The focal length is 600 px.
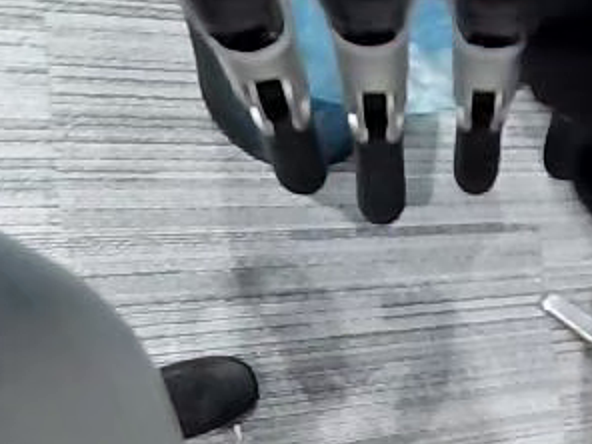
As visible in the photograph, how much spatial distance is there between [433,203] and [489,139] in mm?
484

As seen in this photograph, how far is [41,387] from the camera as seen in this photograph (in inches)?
5.95

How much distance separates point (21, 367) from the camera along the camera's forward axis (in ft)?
0.49

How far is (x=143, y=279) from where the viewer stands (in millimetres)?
573

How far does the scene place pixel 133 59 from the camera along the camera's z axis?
0.62 meters

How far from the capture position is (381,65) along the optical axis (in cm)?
13.2

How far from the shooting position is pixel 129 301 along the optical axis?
56.7 cm

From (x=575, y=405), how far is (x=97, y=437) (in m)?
0.58

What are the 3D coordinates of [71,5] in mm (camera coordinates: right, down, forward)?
(-187, -184, 631)

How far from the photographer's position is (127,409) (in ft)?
0.57

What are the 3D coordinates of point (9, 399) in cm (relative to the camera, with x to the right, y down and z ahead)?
(-6.0, 3.9, 14.2)

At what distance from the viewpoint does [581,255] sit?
0.64m

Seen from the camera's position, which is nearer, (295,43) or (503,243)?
(295,43)

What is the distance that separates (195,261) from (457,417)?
0.962 ft

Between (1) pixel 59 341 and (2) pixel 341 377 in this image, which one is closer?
(1) pixel 59 341

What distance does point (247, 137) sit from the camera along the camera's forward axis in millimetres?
595

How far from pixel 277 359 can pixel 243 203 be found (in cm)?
14.9

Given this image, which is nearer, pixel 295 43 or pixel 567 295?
pixel 295 43

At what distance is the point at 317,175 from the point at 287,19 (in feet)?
0.17

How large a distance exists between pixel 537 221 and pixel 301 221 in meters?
0.26

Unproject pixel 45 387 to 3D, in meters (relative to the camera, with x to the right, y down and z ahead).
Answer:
(-0.056, 0.039, 0.152)
